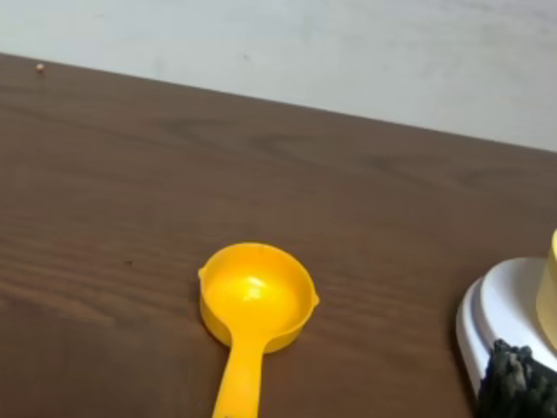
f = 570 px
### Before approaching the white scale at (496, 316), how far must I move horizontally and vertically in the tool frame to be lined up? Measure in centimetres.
15.6 centimetres right, then 13.3 centimetres down

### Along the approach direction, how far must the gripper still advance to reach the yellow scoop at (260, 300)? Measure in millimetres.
around 205 millimetres

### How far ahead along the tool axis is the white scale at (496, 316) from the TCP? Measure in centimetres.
around 18.2 centimetres

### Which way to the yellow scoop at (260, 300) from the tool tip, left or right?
right

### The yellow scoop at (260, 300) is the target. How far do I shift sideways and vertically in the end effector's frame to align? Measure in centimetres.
2.5 centimetres right, then 14.0 centimetres down

